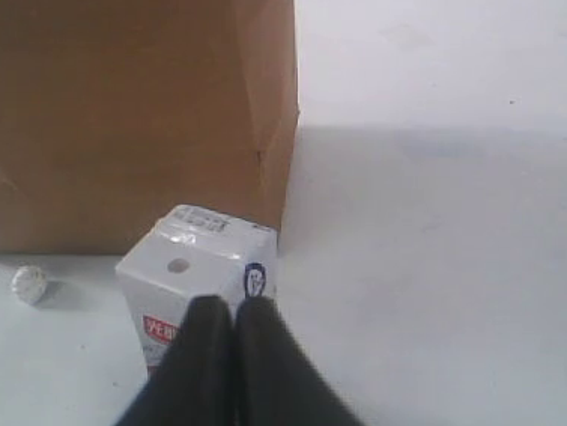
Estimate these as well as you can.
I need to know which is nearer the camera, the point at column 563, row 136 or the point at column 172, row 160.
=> The point at column 172, row 160.
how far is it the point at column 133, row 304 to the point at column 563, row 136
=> 12.7 inches.
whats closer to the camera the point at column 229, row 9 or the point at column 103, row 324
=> The point at column 229, row 9.
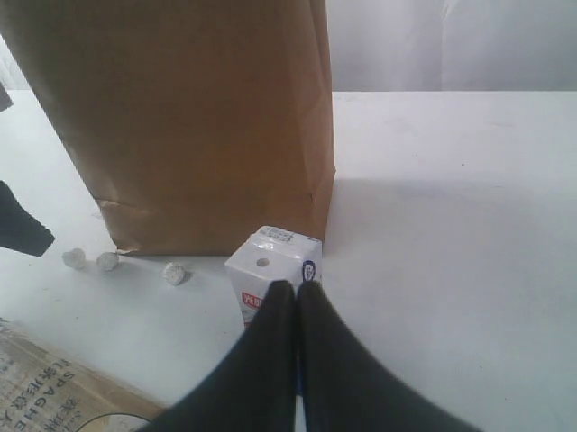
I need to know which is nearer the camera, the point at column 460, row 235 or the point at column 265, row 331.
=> The point at column 265, row 331.
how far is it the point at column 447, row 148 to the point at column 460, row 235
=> 6.6 inches.
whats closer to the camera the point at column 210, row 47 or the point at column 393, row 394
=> The point at column 393, row 394.
